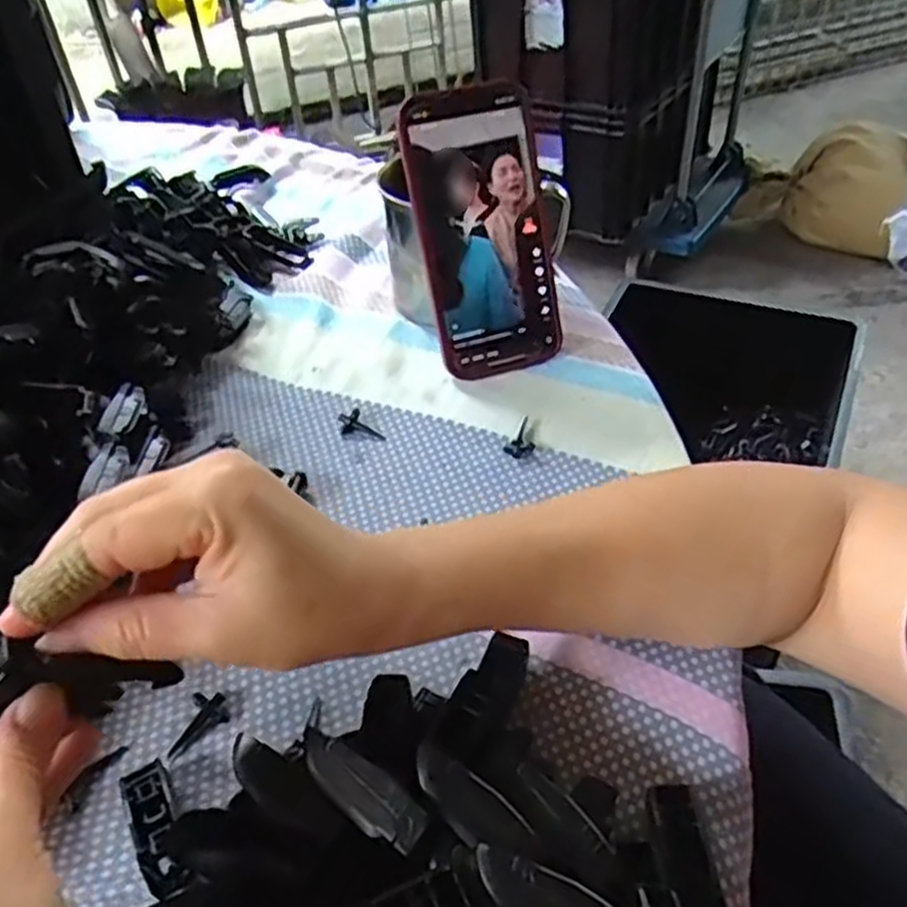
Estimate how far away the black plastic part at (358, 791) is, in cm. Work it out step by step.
Edge pixels: (306, 728), (418, 842)
Real span across the line of sight ~ 5.3 cm
Apparent span = sqrt((418 - 306)**2 + (842 - 728)**2) = 160 px
Focal length ~ 790 px
Depth = focal length * real span / apparent span = 790 * 5.3 / 160 = 26.2 cm
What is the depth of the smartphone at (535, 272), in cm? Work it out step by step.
Edge pixels: (457, 87), (505, 373)
Real span across the line of sight ~ 16.8 cm
Apparent span = sqrt((505 - 457)**2 + (373 - 87)**2) = 290 px
Depth = focal length * real span / apparent span = 790 * 16.8 / 290 = 45.8 cm
